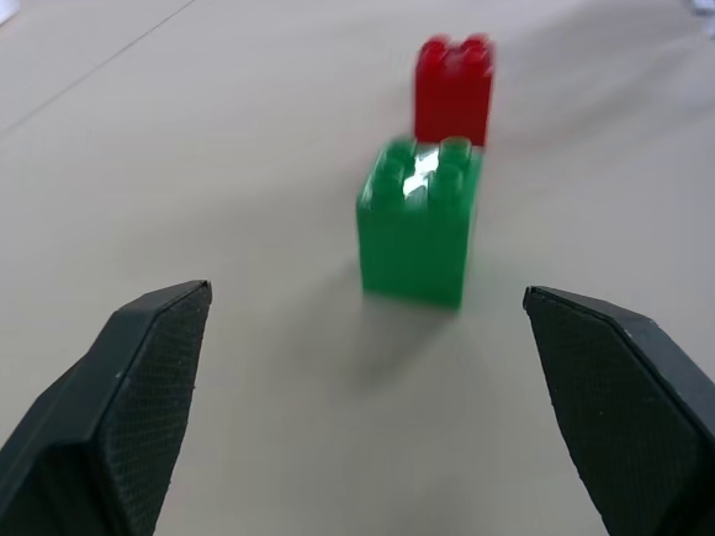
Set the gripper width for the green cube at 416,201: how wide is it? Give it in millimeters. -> Around 33 millimeters across.
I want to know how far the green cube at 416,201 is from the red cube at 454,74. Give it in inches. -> About 3.6 inches apart.
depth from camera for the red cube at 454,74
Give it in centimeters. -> That's 20.1 centimeters.
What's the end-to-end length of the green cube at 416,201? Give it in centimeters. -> Around 4.9 centimeters long.
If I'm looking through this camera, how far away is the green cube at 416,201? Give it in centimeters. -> Somewhere near 13.9 centimeters.
